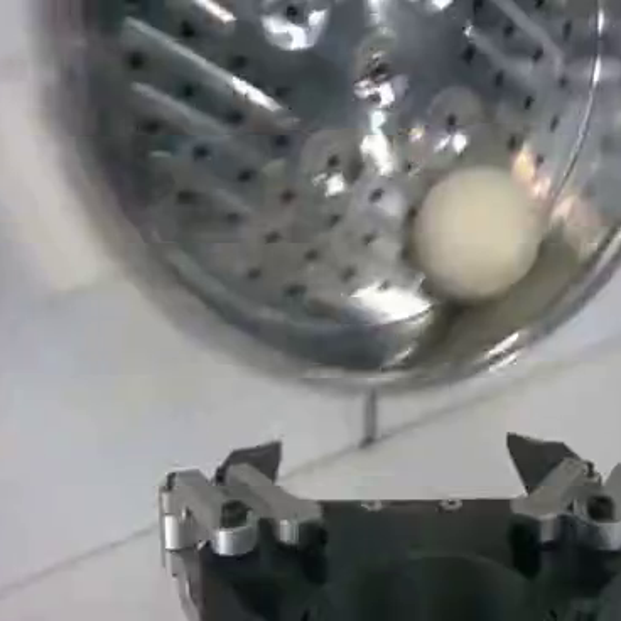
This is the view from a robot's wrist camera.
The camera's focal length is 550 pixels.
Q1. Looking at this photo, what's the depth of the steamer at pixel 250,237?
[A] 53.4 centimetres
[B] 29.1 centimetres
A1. B

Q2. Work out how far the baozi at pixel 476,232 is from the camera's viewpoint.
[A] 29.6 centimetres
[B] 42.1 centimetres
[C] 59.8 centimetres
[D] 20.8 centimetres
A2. A

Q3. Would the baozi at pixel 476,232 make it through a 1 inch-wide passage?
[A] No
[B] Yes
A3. A

